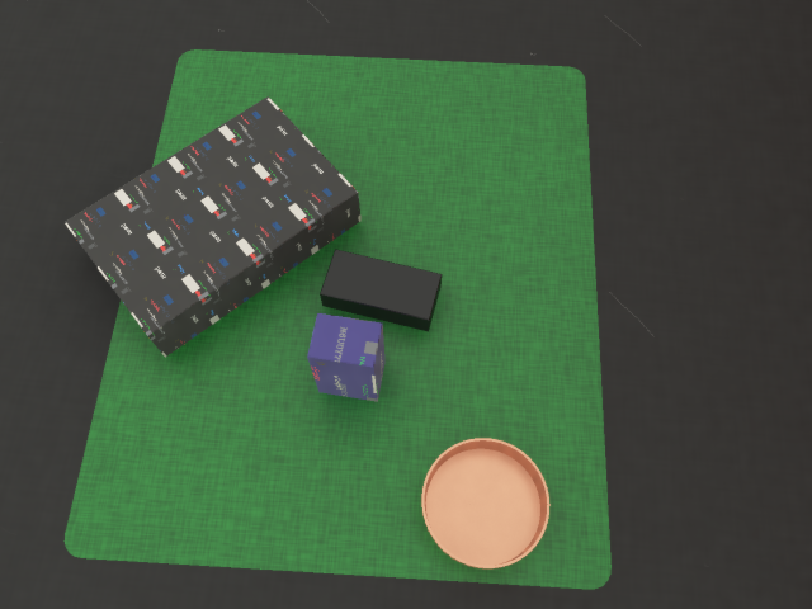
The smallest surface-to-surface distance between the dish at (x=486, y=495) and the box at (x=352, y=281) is 106 mm.
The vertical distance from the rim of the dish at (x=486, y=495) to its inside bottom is 20 mm.
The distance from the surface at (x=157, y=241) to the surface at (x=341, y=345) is 199 mm.
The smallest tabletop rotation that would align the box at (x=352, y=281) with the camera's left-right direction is 15 deg.
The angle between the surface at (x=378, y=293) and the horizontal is 0 deg.
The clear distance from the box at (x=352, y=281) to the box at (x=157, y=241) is 21 mm.
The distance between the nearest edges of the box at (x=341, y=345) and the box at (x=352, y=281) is 37 mm.
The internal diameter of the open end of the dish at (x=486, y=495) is 94 mm.
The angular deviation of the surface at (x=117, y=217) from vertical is 90 deg.
